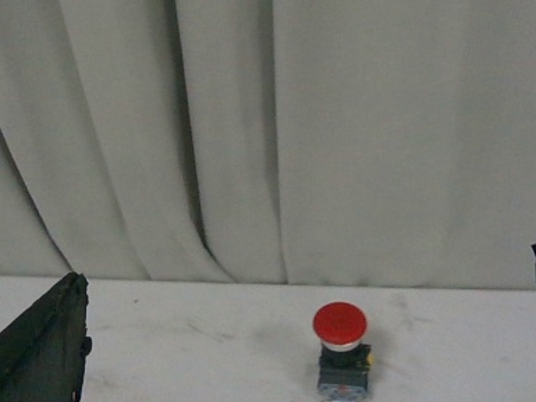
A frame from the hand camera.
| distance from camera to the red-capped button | 0.39m |
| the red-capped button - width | 0.04m |
